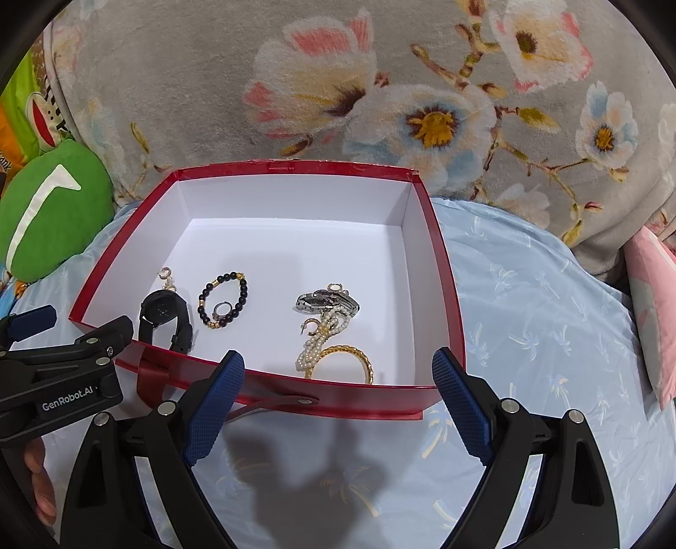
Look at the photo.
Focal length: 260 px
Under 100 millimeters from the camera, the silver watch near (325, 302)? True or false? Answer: false
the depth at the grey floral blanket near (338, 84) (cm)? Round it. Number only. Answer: 26
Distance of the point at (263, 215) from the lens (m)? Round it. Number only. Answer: 0.35
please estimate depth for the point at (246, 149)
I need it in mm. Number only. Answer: 349
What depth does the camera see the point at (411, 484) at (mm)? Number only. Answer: 160
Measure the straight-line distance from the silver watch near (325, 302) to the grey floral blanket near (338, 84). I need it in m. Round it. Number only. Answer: 0.27
